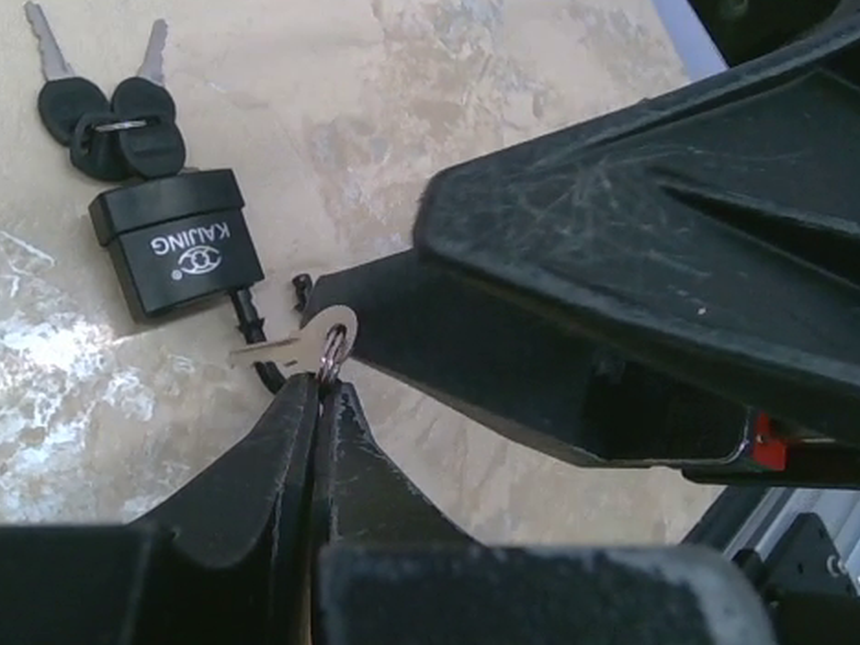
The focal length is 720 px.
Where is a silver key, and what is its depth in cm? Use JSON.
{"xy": [57, 68], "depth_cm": 28.5}
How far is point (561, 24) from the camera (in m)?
0.496
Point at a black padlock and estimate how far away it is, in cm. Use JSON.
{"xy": [175, 236], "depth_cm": 26.6}
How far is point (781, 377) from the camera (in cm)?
9.0
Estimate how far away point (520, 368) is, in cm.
16.0
